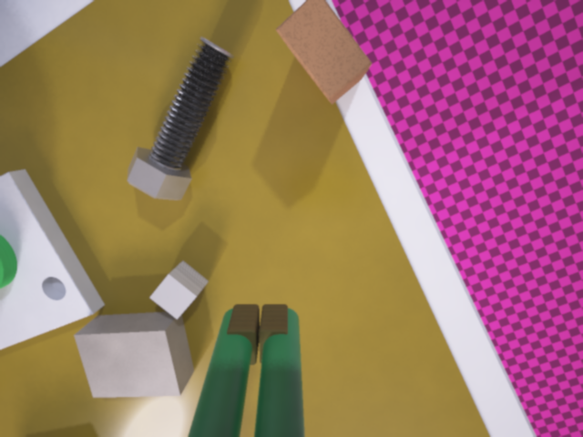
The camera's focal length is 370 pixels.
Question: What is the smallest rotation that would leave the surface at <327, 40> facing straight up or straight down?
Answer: 0 deg

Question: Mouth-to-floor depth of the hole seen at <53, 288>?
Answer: 0.01 m

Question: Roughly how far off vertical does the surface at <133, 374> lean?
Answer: 90 deg

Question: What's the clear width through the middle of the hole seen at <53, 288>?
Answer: 0.02 m

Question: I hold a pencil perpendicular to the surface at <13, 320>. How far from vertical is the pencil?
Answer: 0 deg

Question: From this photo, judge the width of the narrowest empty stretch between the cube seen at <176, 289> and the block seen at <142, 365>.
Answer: 0.01 m

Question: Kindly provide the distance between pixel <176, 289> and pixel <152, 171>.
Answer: 0.07 m

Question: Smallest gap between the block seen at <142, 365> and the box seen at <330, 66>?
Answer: 0.17 m

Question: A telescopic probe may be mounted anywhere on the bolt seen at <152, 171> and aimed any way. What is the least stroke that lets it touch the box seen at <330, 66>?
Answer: 0.03 m

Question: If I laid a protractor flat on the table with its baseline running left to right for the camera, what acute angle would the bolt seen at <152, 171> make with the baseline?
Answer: 60 deg

